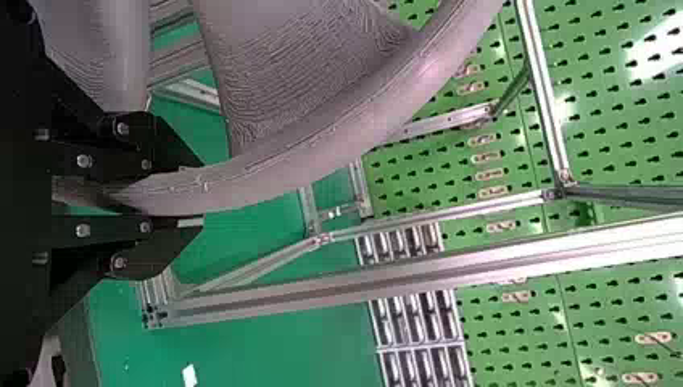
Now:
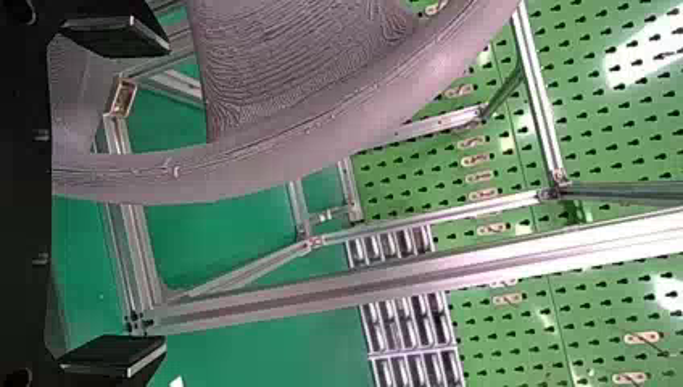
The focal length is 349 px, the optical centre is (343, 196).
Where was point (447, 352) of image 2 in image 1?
[453, 347]
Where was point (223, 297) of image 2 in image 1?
[232, 293]
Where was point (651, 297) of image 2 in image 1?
[663, 297]
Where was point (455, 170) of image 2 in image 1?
[465, 167]
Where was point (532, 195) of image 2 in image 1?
[538, 195]
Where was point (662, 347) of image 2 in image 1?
[674, 347]
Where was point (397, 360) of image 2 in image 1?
[404, 354]
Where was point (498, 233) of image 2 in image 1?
[507, 230]
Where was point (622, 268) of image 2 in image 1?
[633, 268]
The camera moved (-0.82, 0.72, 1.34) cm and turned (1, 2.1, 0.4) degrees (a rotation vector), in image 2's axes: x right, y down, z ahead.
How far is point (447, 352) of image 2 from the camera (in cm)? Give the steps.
In image 1: (453, 347)
Lens distortion: small
Corrected for the turn = (453, 347) rotated by (-1, -2.1, -0.4) degrees = (441, 352)
Disparity in x = 441 − 447 = -6 px, too small to triangulate
Depth ≈ 85.9 cm
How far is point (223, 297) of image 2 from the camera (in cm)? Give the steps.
In image 1: (232, 293)
Lens distortion: small
Corrected for the turn = (232, 293) rotated by (-1, -2.1, -0.4) degrees = (218, 302)
Disparity in x = 218 − 223 = -5 px, too small to triangulate
Depth ≈ 23.8 cm
